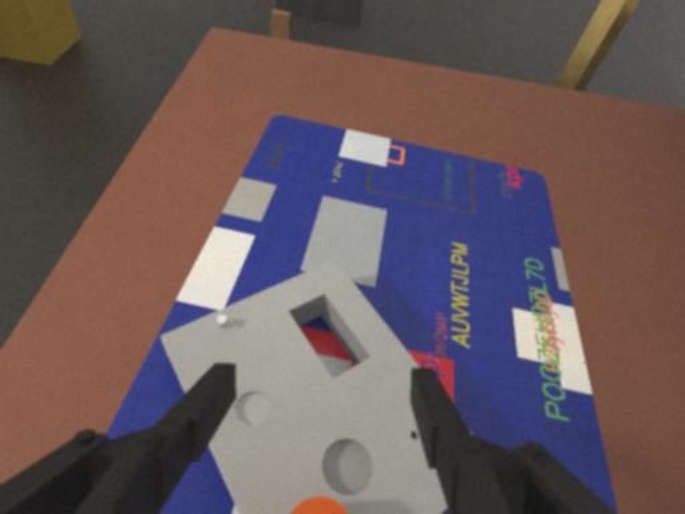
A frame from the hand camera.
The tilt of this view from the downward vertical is 40 deg.
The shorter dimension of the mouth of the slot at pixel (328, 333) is 1.1 inches.
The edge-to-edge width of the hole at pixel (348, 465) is 1.1 inches.
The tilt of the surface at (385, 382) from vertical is 90 deg.
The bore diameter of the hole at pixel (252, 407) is 0.7 inches.
